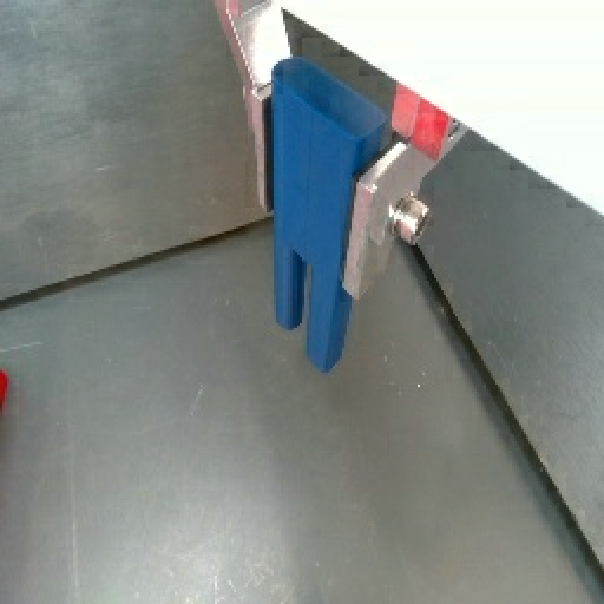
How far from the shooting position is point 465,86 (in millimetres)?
73

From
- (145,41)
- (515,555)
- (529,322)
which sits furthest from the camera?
(145,41)

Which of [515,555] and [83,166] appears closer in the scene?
[515,555]

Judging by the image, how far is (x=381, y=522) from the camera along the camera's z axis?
0.658ft

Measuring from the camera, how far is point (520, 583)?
0.623 feet

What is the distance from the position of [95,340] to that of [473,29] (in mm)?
248

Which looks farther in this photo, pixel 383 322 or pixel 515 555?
pixel 383 322

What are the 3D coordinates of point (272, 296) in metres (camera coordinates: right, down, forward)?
(-0.016, -0.004, 0.265)

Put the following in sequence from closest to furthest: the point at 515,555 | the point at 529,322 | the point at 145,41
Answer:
the point at 515,555 < the point at 529,322 < the point at 145,41

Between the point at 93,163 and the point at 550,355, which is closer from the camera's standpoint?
the point at 550,355

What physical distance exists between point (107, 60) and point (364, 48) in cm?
22.2

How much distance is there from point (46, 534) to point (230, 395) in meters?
0.109

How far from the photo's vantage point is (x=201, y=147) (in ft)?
0.870

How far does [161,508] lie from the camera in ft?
0.656

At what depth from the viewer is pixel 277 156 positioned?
0.133m

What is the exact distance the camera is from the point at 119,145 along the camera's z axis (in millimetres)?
250

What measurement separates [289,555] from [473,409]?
0.431ft

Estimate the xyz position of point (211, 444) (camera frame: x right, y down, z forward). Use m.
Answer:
(-0.049, 0.062, 0.217)

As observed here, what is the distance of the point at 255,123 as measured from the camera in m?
0.134

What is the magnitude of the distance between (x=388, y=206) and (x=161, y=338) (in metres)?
0.183

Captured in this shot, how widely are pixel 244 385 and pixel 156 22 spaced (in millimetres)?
190

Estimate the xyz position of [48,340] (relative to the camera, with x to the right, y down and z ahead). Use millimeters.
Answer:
(-163, 18, 243)

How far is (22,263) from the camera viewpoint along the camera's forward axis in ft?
0.803
